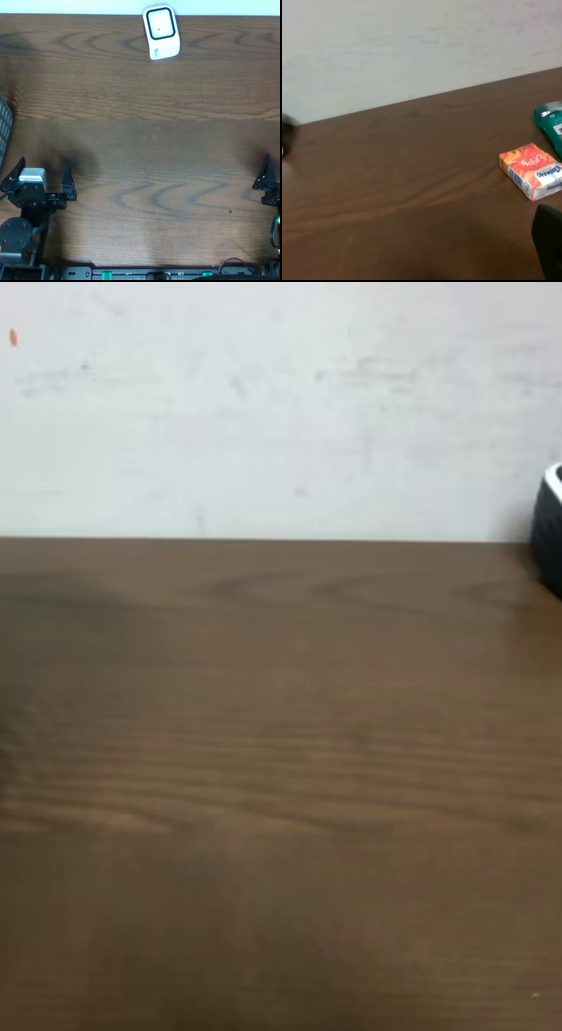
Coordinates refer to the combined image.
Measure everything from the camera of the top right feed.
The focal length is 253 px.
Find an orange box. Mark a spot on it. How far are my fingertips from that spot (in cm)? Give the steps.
Where the fingertips would meet: pixel (400, 231), depth ≈ 9.5 cm
Orange box: pixel (536, 171), depth ≈ 30.2 cm
Forward = object depth − fingertip depth = 30.2 − 9.5 = 20.7 cm
Right of the fingertips ≈ 16.3 cm
Down from the fingertips ≈ 0.4 cm
Straight-line distance = √(forward² + right² + down²) = √(20.7² + 16.3² + 0.4²) = 26.4 cm
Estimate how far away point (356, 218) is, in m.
0.32
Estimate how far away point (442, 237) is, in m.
0.28
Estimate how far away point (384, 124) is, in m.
0.53
